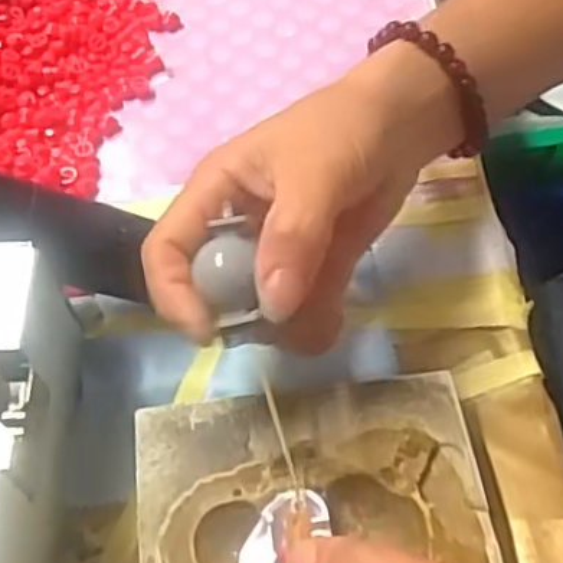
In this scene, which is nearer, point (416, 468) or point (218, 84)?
point (416, 468)

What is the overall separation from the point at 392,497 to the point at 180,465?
0.072m

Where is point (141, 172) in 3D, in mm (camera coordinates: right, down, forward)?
(-67, -53, 403)

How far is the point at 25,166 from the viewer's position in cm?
39.6

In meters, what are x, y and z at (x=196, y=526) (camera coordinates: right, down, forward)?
(-0.029, 0.079, 0.301)

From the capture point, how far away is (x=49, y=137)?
41.2 cm

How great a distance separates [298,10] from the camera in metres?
0.451

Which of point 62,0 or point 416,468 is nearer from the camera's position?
point 416,468

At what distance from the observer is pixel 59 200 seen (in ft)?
1.062

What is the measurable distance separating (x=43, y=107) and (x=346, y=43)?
0.160m

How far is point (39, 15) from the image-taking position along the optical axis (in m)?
0.445

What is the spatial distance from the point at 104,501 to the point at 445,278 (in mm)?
162

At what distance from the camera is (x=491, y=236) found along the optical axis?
37.6 centimetres

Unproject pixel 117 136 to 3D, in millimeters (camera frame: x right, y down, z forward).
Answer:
(-82, -72, 415)

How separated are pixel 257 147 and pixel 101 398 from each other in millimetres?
123

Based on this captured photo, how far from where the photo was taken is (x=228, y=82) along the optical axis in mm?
433

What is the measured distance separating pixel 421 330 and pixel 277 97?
14.1 cm

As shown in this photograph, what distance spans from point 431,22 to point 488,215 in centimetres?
8.8

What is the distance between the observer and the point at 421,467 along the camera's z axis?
309 millimetres

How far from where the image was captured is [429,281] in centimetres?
36.8
